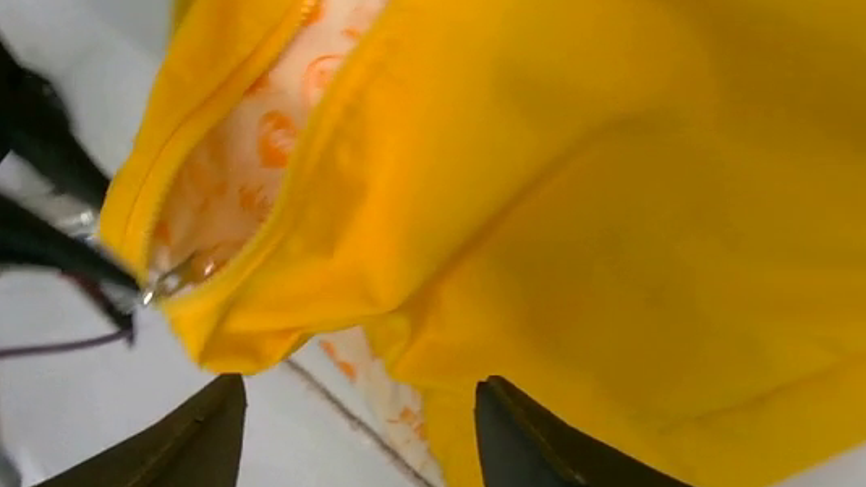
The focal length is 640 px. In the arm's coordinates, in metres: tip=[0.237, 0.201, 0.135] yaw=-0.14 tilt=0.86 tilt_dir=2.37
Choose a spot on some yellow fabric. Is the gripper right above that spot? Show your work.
Yellow fabric: pixel (583, 175)
Spot straight below the gripper: (598, 251)
Gap right in the picture ≈ -0.007 m
Gap up in the picture ≈ 0.028 m
Picture right, in the arm's axes = (cos(yaw), sin(yaw)) = (cos(-0.14), sin(-0.14)) = (0.990, -0.140)
Picture up, in the arm's axes = (-sin(yaw), cos(yaw)) = (0.140, 0.990)
Move = gap right · picture right + gap up · picture up = -0.007 · (0.990, -0.140) + 0.028 · (0.140, 0.990) = (-0.003, 0.029) m
Target = tip + move = (0.237, 0.201) + (-0.003, 0.029) = (0.234, 0.230) m
Length of the move = √((-0.003)² + 0.029²) = 0.029 m
Lined up (within 0.02 m)? 0.029 ≥ 0.02, so no
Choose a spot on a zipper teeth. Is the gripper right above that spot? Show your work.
Zipper teeth: pixel (174, 280)
Spot straight below the gripper: (598, 251)
Gap right in the picture ≈ -0.139 m
Gap up in the picture ≈ -0.020 m
Picture right, in the arm's axes = (cos(yaw), sin(yaw)) = (cos(-0.14), sin(-0.14)) = (0.990, -0.140)
Picture up, in the arm's axes = (-sin(yaw), cos(yaw)) = (0.140, 0.990)
Move = gap right · picture right + gap up · picture up = -0.139 · (0.990, -0.140) + (-0.020) · (0.140, 0.990) = (-0.140, 0.000) m
Target = tip + move = (0.237, 0.201) + (-0.140, 0.000) = (0.097, 0.201) m
Length of the move = √((-0.140)² + 0.000²) = 0.140 m
Lined up (within 0.02 m)? 0.140 ≥ 0.02, so no
